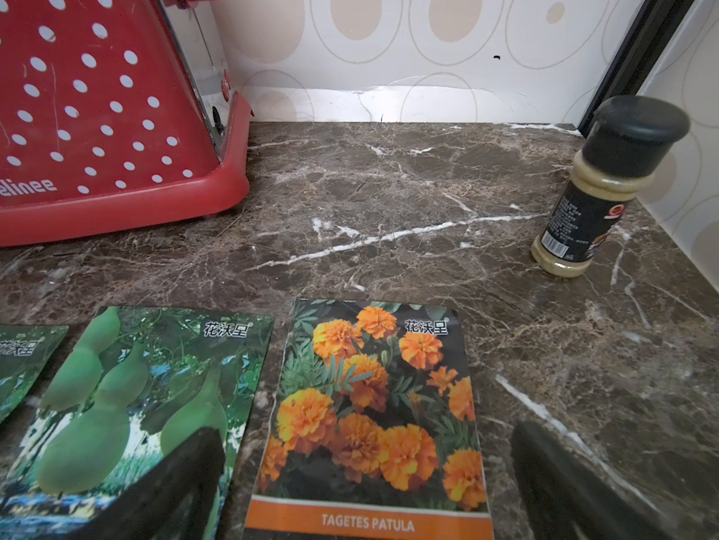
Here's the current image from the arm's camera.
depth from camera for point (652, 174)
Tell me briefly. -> Approximately 162 millimetres.
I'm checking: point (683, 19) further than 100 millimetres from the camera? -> yes
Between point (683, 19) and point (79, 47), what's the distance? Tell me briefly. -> ~516 millimetres
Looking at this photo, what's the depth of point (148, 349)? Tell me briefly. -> About 186 millimetres from the camera.
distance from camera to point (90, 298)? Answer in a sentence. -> It's roughly 216 millimetres from the lens.
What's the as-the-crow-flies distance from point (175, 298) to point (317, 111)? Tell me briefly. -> Somewhere around 305 millimetres.
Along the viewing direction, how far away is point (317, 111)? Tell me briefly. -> Somewhere near 414 millimetres.
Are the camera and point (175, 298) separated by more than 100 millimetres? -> yes
